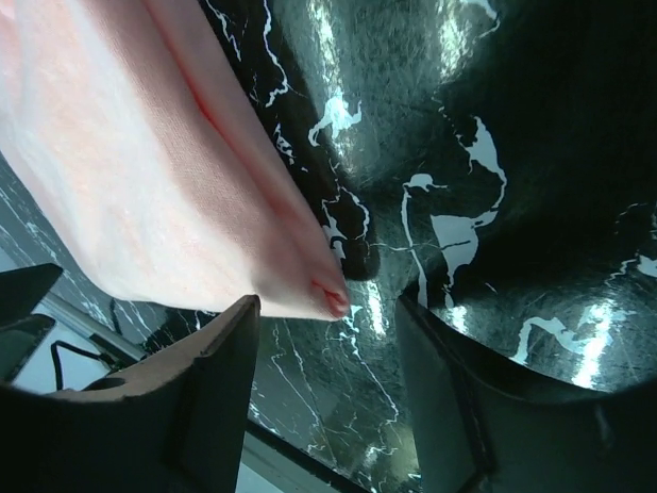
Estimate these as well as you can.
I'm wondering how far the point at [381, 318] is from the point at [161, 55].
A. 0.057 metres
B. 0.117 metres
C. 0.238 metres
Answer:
B
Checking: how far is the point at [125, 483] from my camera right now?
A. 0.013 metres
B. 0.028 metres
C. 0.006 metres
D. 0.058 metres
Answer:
D
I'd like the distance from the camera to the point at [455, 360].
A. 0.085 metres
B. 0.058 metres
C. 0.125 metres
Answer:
A
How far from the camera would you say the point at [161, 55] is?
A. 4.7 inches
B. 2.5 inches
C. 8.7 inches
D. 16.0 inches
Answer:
A
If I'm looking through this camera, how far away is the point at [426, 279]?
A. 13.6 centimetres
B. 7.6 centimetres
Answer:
A
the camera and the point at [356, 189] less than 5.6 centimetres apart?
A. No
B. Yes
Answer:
A
